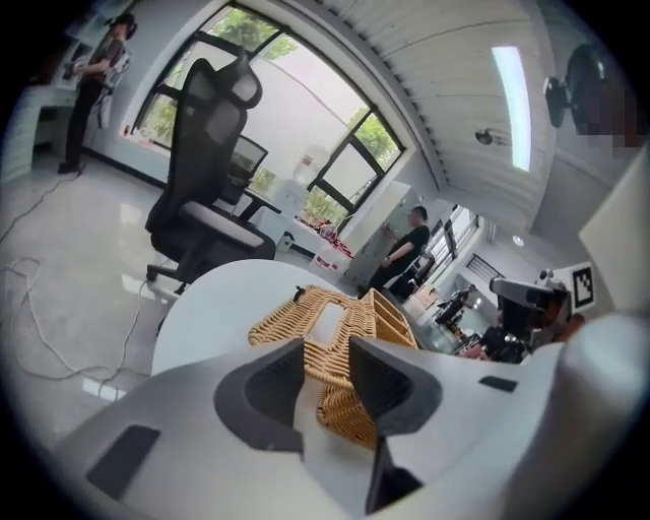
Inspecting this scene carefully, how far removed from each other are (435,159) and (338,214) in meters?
2.09

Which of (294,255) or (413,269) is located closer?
(294,255)

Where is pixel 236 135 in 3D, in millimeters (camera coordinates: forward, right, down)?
(557, -444, -621)

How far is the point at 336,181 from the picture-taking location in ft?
7.50

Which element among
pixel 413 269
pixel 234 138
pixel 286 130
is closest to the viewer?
pixel 234 138

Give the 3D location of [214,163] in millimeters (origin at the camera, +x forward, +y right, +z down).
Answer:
(504, -482, -428)

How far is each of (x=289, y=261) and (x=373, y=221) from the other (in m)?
1.37

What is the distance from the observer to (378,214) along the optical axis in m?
2.23

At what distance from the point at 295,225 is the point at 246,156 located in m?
1.05

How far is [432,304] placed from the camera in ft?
16.85

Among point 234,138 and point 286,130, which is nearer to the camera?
point 234,138

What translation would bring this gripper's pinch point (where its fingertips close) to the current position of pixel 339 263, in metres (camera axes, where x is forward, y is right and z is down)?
(2.048, 0.171, -0.035)

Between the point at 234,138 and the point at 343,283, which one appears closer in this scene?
the point at 234,138

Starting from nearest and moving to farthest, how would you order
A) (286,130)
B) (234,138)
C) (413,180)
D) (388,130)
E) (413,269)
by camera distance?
(234,138) → (286,130) → (388,130) → (413,180) → (413,269)

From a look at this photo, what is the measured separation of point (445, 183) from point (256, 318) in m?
3.89

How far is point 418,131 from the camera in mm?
1742

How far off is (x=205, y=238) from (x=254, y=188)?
200.1 centimetres

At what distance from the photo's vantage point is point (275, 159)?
1.81 m

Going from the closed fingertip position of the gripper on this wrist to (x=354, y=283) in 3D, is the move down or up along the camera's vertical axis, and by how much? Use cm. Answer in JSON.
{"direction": "down", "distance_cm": 32.5}

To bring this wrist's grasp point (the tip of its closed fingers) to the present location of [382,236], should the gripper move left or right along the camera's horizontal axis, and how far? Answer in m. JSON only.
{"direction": "right", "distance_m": 0.840}

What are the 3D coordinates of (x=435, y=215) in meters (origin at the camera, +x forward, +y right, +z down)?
(3.119, 2.560, -1.105)

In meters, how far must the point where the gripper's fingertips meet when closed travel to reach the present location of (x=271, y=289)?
0.20

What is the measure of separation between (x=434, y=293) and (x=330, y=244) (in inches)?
212.39

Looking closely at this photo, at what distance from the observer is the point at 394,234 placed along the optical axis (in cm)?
222.7

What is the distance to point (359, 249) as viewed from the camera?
7.479ft

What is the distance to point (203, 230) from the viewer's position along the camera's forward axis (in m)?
0.30

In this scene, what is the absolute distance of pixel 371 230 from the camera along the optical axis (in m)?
2.24
